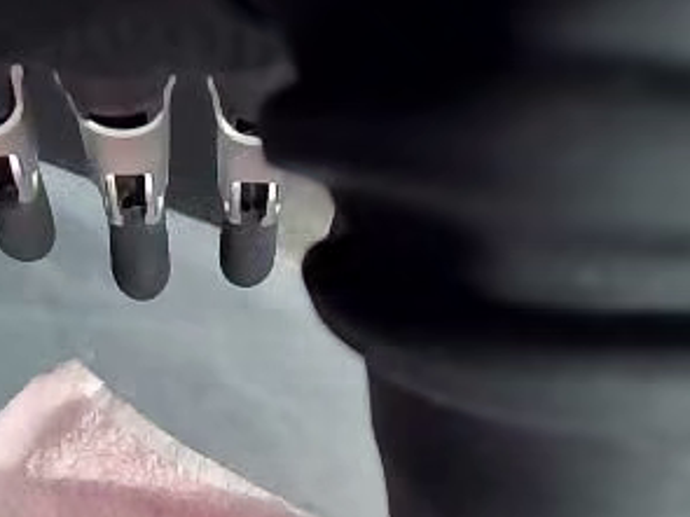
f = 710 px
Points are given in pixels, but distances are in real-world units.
How much is the distance from the spot at x=298, y=281 to the spot at x=368, y=115?
Answer:
I get 25.1 cm.
Camera-to-spot at x=298, y=281 range?
Answer:
30.7 cm.
what is distance of the spot at x=440, y=473 to the camera
Answer:
6.2 cm.
In this picture, how far from the camera is the spot at x=597, y=291?
Answer:
Estimated at 5.5 cm.
how far away is the spot at x=483, y=174 from the camera in this shot
Answer:
About 5.4 cm.
